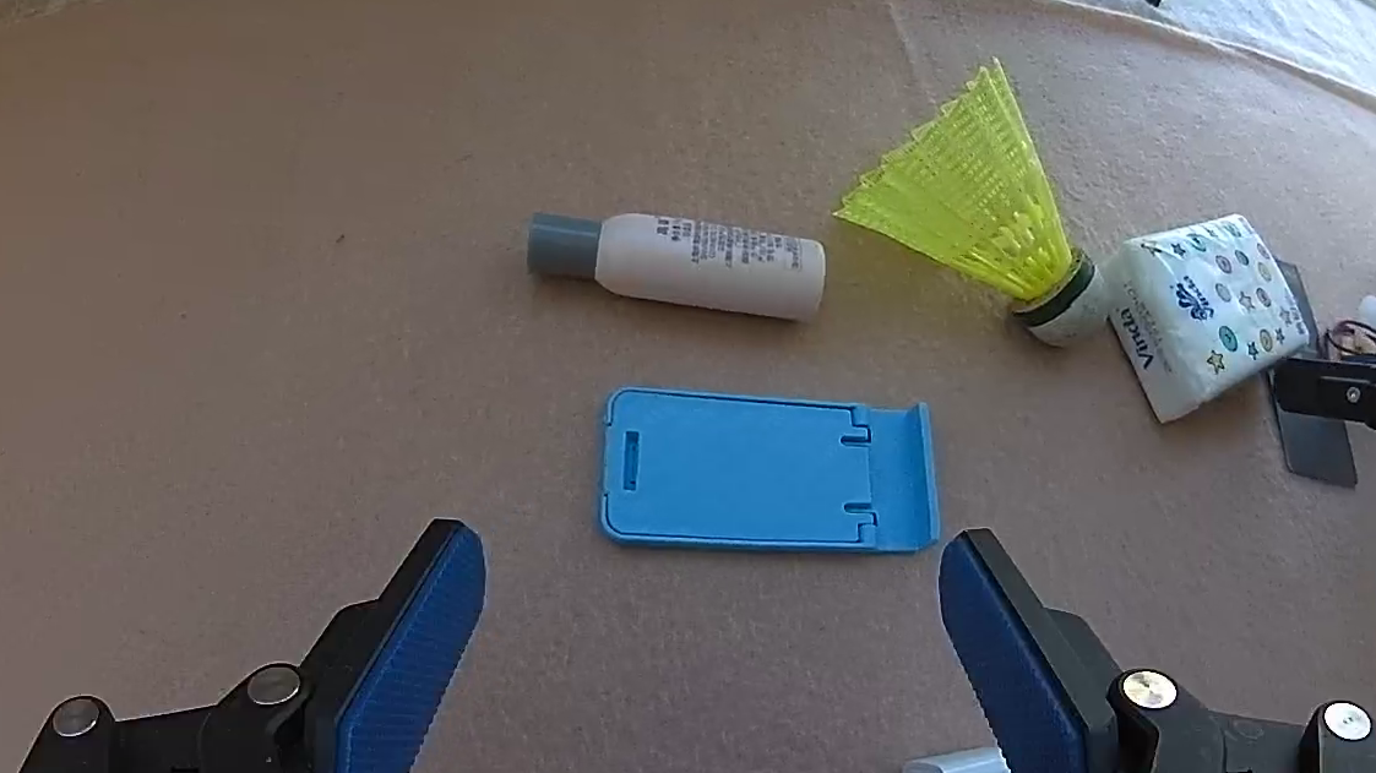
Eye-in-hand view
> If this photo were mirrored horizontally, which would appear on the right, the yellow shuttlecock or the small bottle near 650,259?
The small bottle.
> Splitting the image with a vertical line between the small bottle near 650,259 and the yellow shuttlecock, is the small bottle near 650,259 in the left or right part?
Left.
